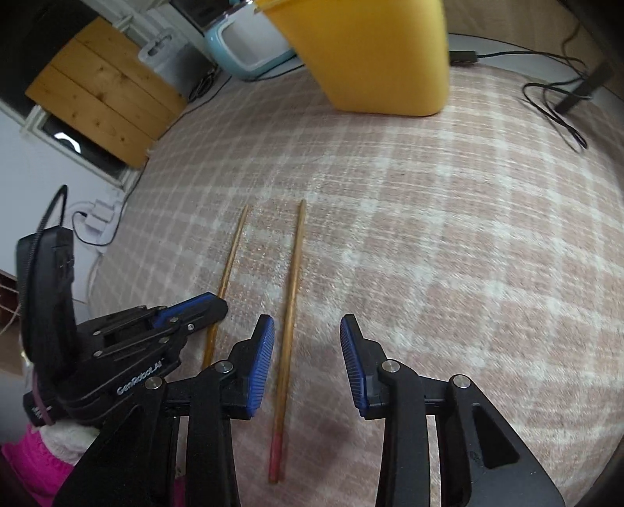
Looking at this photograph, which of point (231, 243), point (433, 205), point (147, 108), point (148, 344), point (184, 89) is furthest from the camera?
point (184, 89)

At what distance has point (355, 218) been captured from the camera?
16.2 cm

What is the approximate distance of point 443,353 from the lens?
11.0 cm

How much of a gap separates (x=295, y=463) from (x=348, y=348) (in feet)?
0.35

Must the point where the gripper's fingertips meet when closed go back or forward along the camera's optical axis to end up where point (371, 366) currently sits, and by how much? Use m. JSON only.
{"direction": "back", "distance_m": 0.050}

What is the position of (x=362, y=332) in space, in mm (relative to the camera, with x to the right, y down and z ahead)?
(33, 44, 135)

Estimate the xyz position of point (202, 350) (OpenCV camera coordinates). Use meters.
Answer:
(-0.092, 0.079, 0.185)

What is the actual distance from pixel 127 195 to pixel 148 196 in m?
0.16

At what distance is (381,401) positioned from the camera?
0.210 feet

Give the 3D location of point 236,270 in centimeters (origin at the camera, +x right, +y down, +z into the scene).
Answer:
(-6.0, 0.9, 19.5)

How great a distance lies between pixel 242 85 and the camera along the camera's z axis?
351 millimetres

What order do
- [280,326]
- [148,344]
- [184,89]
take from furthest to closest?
[184,89], [280,326], [148,344]

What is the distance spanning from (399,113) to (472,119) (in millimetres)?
67

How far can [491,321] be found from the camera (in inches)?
4.01

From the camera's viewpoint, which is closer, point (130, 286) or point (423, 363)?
point (423, 363)

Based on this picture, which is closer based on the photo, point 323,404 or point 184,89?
point 323,404

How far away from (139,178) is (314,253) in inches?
19.91

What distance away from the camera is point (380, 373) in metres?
0.07

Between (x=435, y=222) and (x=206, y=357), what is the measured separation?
20.4 cm

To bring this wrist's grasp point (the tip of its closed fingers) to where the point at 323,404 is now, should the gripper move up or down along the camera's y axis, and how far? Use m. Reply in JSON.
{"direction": "down", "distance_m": 0.054}

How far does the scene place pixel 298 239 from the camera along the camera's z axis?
17.3 cm

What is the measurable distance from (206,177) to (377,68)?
229 mm

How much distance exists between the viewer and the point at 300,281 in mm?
165

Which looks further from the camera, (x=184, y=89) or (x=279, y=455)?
(x=184, y=89)

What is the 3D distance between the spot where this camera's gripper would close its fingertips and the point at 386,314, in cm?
4.5

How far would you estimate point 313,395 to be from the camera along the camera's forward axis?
13.4 cm

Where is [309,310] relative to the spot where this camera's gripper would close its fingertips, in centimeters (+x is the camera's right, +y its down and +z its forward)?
(0.0, -0.3, 2.6)
